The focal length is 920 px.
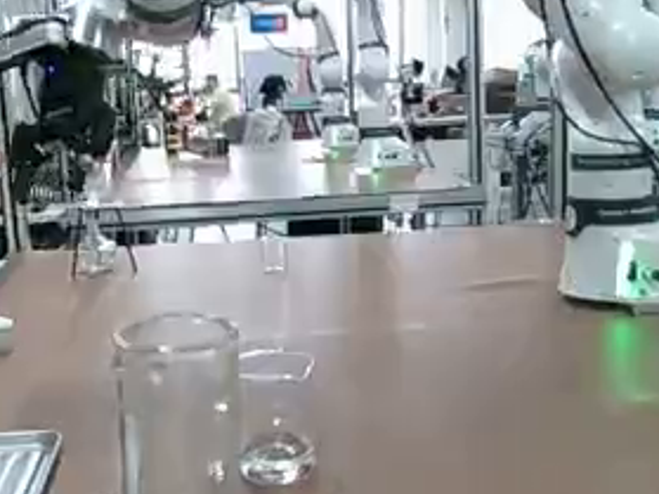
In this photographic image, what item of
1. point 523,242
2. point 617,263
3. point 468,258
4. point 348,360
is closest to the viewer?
point 348,360

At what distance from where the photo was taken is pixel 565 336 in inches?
45.68

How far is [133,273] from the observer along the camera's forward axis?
1651 millimetres

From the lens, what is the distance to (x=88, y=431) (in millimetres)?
898

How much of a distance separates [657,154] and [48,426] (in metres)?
0.89

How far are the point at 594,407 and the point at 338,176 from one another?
2.18 meters

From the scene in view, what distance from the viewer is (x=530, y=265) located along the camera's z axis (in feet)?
5.14

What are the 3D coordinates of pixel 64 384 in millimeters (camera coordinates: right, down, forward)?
(-308, 159, 1041)

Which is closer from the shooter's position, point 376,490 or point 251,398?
point 376,490

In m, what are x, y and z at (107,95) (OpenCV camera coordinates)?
(-0.235, -0.160, 0.953)

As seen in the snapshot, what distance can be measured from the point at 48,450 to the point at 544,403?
19.27 inches

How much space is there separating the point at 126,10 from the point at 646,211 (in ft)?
2.51

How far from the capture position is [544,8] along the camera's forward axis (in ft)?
3.96

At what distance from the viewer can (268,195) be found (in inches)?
105.43

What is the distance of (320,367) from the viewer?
3.519 feet

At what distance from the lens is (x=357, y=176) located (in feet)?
9.95

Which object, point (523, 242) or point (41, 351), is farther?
point (523, 242)

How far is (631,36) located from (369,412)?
23.86 inches

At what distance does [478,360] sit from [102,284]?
73.1 cm

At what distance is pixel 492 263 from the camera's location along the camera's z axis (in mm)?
1598

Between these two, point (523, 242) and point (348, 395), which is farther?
point (523, 242)

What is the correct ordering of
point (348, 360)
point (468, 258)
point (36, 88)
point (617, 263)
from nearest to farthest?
1. point (36, 88)
2. point (348, 360)
3. point (617, 263)
4. point (468, 258)

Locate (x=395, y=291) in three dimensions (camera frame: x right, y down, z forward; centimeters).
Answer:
(9.9, 6.9, 143.0)
